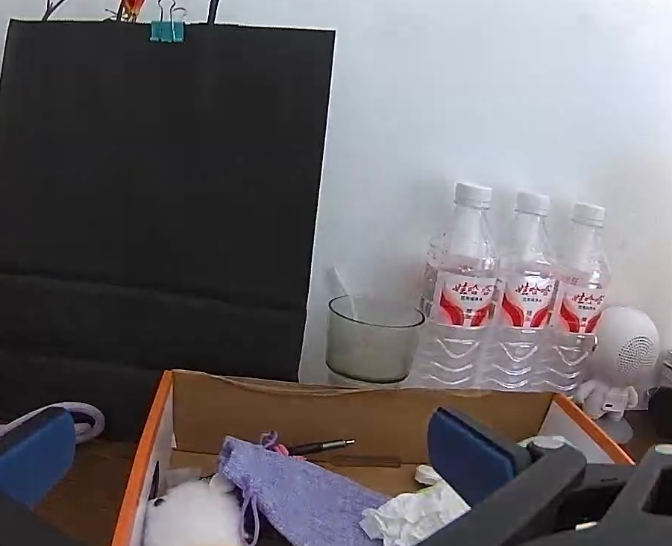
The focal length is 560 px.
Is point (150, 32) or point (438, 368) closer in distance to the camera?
point (150, 32)

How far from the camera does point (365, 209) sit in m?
0.51

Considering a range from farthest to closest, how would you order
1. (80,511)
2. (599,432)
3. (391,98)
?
(391,98)
(599,432)
(80,511)

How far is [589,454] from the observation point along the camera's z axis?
38.5cm

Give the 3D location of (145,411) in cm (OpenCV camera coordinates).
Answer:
(-14.7, 10.9, 40.8)

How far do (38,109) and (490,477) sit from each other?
1.263 feet

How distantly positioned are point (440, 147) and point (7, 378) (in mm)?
429

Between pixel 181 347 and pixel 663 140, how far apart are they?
1.746ft

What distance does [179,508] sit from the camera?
26.5 centimetres

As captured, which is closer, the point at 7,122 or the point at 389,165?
the point at 7,122

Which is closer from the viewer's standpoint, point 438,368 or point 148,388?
point 148,388

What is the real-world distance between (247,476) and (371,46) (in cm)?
37.1

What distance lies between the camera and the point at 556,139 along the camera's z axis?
1.674 ft

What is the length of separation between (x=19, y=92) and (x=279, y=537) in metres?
0.35

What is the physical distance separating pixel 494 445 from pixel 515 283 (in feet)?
1.29

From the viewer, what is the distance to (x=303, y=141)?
371 mm

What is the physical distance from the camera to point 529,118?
1.647 feet

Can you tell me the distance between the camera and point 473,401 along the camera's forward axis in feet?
1.43

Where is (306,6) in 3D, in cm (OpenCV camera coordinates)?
(-2.0, -23.6, 45.4)

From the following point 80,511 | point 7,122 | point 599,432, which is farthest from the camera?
point 599,432

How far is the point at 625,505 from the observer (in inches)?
2.81

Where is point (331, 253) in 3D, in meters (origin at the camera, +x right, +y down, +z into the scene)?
(-0.004, -0.018, 0.515)

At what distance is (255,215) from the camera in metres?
0.38
